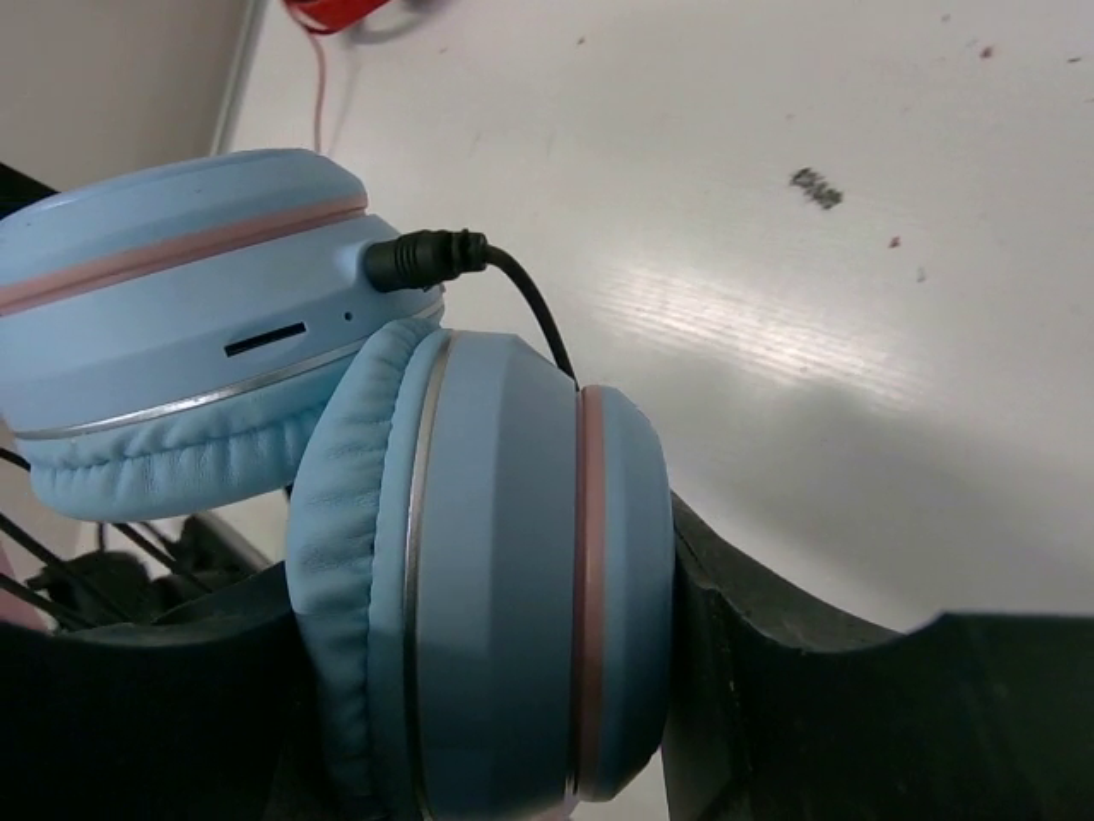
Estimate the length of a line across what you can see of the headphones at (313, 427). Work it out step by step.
Real size ≈ 12.6 cm
Edges: (80, 190), (643, 763)
Apparent size = sqrt((643 - 80)^2 + (763 - 190)^2) = 803 px
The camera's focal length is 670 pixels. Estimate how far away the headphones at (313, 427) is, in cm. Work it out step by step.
Distance = focal length * real size / apparent size = 670 * 12.6 / 803 = 10.5 cm
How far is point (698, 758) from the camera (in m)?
0.078
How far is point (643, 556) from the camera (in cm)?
9.3
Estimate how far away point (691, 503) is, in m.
0.371
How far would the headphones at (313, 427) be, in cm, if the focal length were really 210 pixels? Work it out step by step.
Distance = focal length * real size / apparent size = 210 * 12.6 / 803 = 3.3 cm
